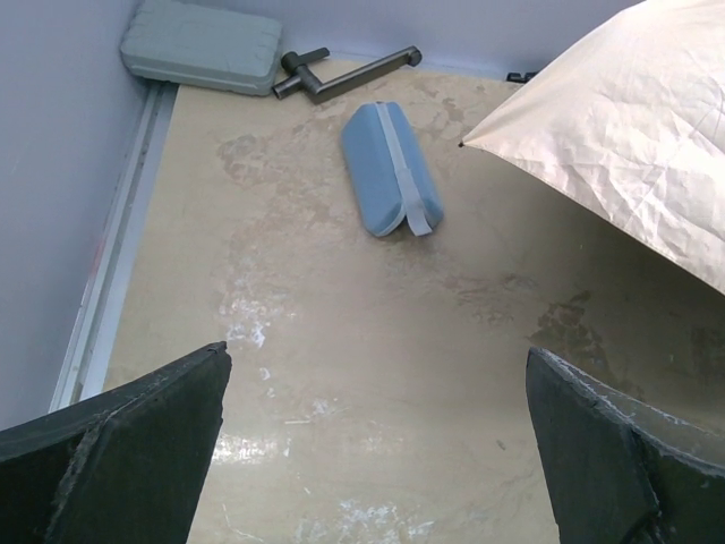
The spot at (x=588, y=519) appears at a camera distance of ten centimetres.
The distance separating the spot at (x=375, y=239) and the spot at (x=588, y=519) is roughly fifty-five centimetres.
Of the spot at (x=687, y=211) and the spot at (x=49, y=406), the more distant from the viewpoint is the spot at (x=49, y=406).
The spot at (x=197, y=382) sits thirteen centimetres from the camera.
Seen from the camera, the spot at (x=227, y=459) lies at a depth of fifty-one centimetres.
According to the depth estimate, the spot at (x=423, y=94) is seventy-five centimetres from the camera.
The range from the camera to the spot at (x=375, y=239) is sixty-three centimetres.
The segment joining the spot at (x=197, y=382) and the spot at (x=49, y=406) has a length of fifty-three centimetres.
